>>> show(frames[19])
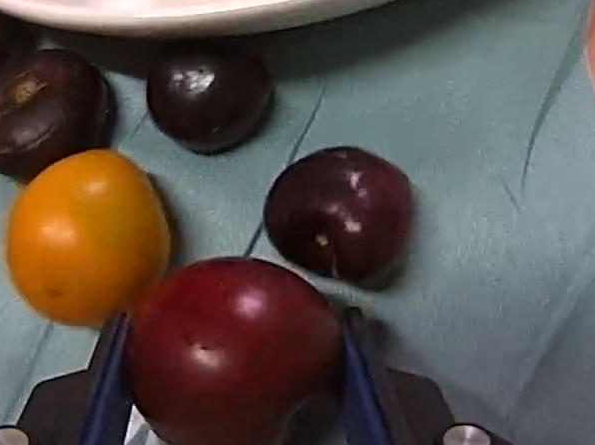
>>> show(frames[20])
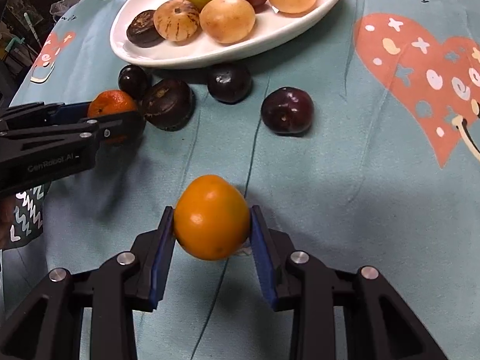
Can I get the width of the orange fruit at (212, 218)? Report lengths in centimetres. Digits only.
3.7
